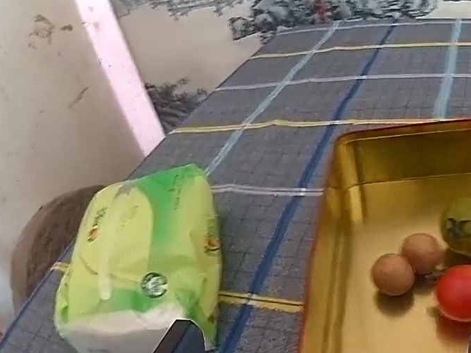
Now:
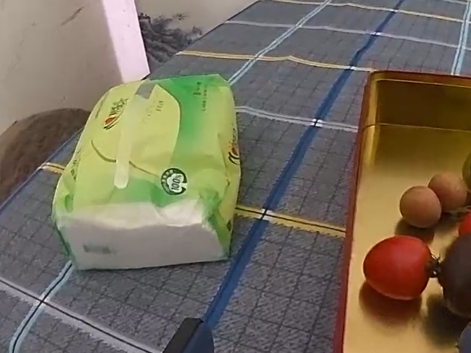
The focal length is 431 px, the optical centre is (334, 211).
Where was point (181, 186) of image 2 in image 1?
[161, 288]
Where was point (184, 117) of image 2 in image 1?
[157, 219]
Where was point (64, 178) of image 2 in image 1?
[61, 289]
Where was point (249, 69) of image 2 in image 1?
[237, 141]
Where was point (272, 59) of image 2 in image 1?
[259, 125]
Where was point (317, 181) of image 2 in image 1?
[299, 257]
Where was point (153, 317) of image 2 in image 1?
out of view
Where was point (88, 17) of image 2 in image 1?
[96, 95]
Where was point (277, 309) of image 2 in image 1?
out of view
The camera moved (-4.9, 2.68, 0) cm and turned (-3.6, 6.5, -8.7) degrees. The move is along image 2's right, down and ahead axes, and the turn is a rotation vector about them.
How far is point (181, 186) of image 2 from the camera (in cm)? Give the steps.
Match in image 1: (161, 288)
Lens distortion: too large to triangulate
Depth ~ 22.2 cm
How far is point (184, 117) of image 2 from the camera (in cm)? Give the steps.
Match in image 1: (157, 219)
Lens distortion: too large to triangulate
Depth ~ 23.9 cm
